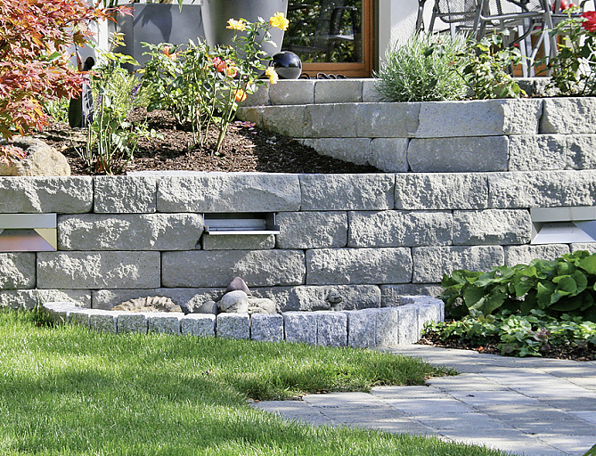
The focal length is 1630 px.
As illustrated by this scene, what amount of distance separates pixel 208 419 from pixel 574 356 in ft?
11.3

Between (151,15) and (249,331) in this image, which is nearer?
(249,331)

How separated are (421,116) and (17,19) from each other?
11.4 feet

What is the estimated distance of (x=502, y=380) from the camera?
301 inches

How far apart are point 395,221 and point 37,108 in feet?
8.62

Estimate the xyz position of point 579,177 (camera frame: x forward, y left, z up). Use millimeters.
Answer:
(10917, -1878, 336)

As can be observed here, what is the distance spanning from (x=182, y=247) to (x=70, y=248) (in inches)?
26.4

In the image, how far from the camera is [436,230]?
10.5 metres

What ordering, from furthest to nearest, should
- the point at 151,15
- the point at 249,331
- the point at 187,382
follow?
the point at 151,15, the point at 249,331, the point at 187,382

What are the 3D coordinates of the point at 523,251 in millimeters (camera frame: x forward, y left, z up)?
(10797, -1489, -156)

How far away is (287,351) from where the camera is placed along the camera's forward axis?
8009 mm

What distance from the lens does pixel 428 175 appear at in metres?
10.4

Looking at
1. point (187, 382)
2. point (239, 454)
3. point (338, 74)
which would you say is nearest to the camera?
point (239, 454)

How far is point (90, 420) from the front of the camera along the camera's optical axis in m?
5.71

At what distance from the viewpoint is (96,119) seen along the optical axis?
10.4 m

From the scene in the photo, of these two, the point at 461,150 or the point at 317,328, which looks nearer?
the point at 317,328

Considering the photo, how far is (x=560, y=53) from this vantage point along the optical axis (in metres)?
12.2

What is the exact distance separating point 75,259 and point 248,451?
470 centimetres

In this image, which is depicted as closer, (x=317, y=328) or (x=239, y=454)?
(x=239, y=454)

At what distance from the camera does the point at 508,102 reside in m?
10.6

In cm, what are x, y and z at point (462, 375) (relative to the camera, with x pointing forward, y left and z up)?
(782, -79, -71)

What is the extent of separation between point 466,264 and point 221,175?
5.80 feet

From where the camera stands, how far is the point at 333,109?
455 inches
